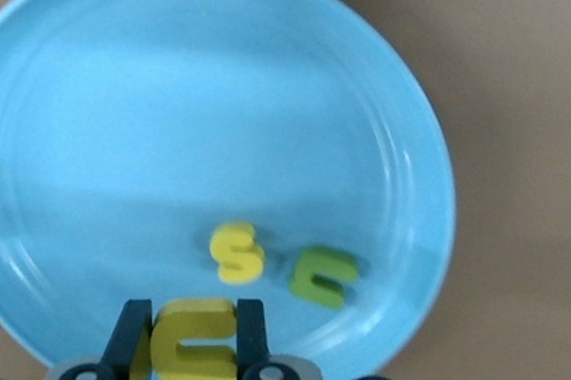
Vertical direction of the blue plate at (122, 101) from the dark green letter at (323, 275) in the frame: up
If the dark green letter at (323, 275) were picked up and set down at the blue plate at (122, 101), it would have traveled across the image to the left.
